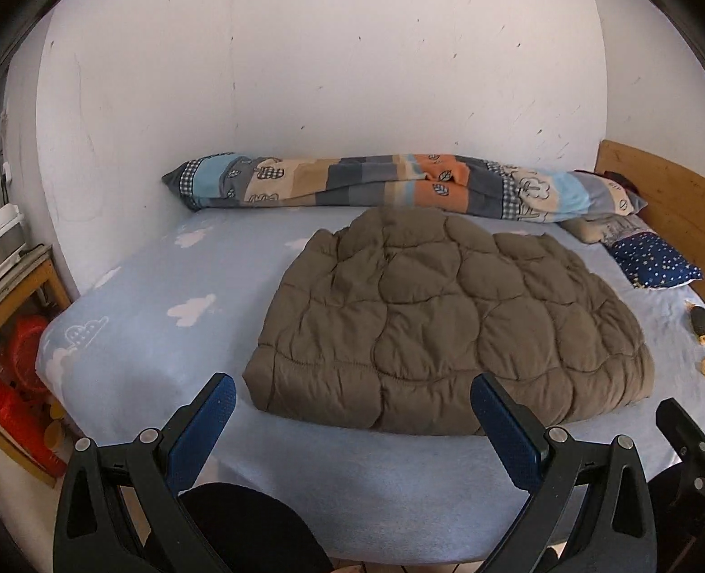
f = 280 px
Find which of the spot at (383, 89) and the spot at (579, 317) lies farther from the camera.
spot at (383, 89)
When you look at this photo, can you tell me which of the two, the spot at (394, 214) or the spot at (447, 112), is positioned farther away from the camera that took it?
spot at (447, 112)
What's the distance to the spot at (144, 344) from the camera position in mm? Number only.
371
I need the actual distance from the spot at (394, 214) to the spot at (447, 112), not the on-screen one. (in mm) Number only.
998
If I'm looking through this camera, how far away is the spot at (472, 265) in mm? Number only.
330
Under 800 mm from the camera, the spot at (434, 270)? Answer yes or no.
yes
